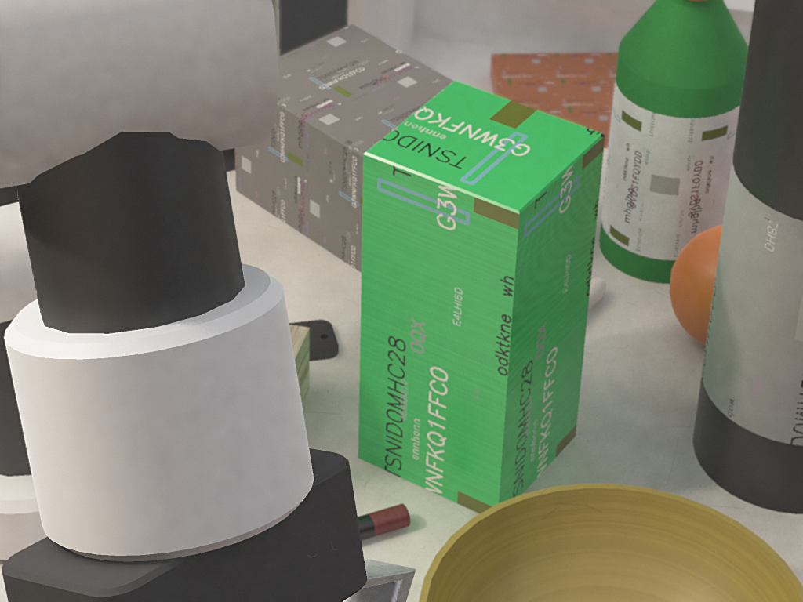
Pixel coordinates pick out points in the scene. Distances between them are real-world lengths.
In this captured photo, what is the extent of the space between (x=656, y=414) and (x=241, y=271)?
1.615 feet

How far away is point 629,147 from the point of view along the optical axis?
1.055 m

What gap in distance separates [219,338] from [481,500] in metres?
0.437

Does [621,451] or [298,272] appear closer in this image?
[621,451]

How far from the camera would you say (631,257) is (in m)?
1.088

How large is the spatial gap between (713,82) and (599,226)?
0.133 metres

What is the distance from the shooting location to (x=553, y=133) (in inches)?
35.13

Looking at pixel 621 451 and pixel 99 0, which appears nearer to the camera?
pixel 99 0

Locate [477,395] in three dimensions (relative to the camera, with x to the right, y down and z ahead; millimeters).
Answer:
(32, 40, 913)

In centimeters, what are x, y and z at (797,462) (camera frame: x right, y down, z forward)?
(17.3, 7.0, 93.9)

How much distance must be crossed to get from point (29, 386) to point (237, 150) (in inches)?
23.80

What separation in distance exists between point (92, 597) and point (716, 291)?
18.45 inches

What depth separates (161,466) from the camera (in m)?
0.525

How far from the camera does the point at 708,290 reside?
1.013 metres

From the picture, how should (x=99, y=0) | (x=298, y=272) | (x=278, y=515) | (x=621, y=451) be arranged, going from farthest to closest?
(x=298, y=272) → (x=621, y=451) → (x=278, y=515) → (x=99, y=0)

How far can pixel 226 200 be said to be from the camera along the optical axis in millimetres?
539

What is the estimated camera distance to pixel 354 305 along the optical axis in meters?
1.070

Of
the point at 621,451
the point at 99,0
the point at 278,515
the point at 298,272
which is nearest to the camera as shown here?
the point at 99,0

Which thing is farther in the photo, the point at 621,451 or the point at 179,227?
the point at 621,451

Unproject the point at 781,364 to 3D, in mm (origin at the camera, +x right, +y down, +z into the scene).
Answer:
(161, 27, 911)

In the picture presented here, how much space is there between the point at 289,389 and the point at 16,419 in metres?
0.371

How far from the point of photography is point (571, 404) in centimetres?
97.4

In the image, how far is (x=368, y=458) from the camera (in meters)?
0.974
